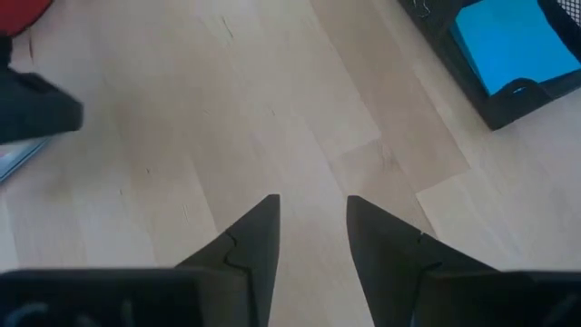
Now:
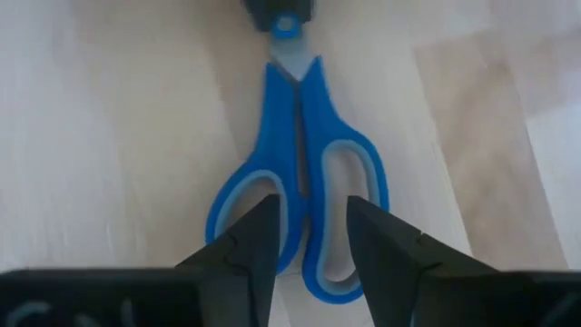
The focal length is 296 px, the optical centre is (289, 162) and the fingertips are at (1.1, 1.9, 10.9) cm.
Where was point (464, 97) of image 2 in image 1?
[368, 185]
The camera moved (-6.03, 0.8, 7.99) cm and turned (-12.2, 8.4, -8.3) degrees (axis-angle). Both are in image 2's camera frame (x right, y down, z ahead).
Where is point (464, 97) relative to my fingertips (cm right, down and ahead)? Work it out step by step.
Same point in image 1: (368, 185)
Lens distortion: small
Corrected for the turn = (368, 185) rotated by (12.2, -8.4, 8.3) degrees = (324, 130)
Shift in x = 324 - 464 = -140 px
Pixels from centre = 324 - 289 = 35 px
Depth = (focal length · move right - pixels from centre · move ahead) / shift = (296 · (-6.03) - 35 · 7.99) / (-140) = (-1784.88 - 279.65) / (-140) = -2064.53 / (-140) = 14.7 cm
Right of the camera = (x - centre x) · depth / focal length = (464 - 289) · 14.7 / 296 = 8.7 cm
Down from the camera = (y - centre y) · depth / focal length = (97 - 162) · 14.7 / 296 = -3.2 cm
Offset = (right, down, depth) - fingertips = (8.7, -3.2, 14.7) - (1.1, 1.9, 10.9) = (7.6, -5.1, 3.8) cm
Is that point where the fingertips would close? no
